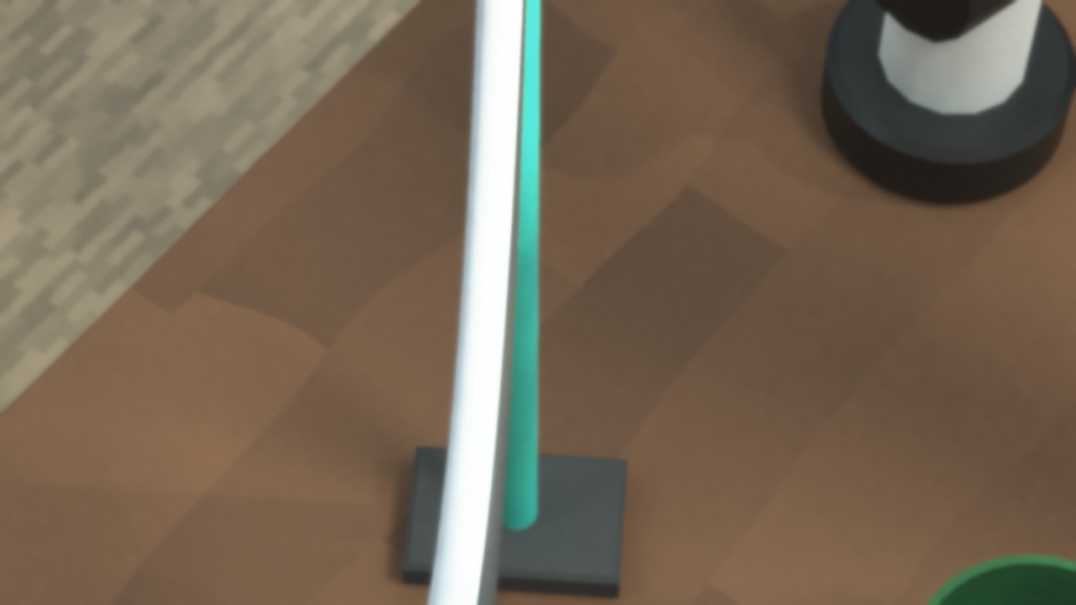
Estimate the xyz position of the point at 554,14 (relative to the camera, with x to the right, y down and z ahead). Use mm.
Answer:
(7, -116, 1176)

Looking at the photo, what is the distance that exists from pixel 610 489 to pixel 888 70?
201 millimetres

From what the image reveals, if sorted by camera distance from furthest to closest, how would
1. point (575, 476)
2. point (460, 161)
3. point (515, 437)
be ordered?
point (460, 161) > point (575, 476) > point (515, 437)

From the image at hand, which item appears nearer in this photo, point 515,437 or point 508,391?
point 508,391

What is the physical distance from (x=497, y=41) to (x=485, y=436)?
9.9 cm

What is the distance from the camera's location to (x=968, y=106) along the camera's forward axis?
110.3 cm

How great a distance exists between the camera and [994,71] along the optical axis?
3.569 ft

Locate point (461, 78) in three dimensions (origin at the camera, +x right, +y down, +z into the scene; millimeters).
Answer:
(-30, -89, 1158)

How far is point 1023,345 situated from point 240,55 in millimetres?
1029

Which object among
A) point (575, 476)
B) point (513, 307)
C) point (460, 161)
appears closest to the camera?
point (513, 307)

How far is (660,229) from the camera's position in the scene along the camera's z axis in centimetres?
112.0

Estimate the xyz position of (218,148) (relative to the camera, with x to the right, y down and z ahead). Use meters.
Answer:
(-0.217, -0.105, 1.984)

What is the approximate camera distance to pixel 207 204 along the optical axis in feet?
6.43

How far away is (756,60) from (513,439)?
0.25 metres

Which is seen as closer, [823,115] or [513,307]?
[513,307]

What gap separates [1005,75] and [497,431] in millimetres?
375

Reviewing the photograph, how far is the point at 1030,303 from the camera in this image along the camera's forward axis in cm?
110.2

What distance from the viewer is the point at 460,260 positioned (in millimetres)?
1112

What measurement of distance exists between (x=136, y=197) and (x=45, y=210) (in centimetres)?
6.1

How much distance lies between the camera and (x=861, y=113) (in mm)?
1108

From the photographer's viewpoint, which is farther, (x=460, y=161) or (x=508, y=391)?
(x=460, y=161)

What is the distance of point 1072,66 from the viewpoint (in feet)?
3.68

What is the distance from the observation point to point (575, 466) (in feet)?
3.43
